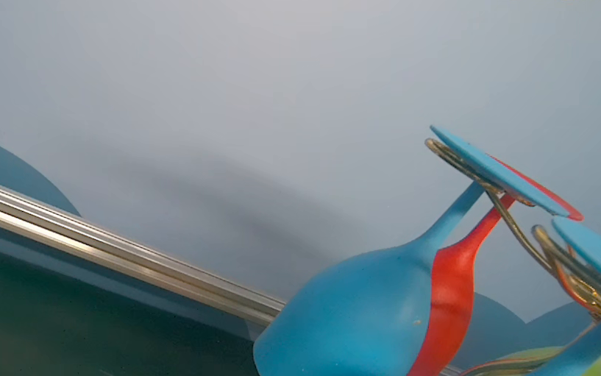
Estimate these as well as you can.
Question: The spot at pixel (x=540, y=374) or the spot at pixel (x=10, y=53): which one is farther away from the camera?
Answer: The spot at pixel (x=10, y=53).

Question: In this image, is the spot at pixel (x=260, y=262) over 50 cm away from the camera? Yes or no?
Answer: Yes.

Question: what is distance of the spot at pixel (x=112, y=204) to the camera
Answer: Approximately 53.9 cm.

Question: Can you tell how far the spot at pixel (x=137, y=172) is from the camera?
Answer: Approximately 53.2 cm.

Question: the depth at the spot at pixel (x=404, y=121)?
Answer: Approximately 60.9 cm.

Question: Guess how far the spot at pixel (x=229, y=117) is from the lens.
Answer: Approximately 53.8 cm.

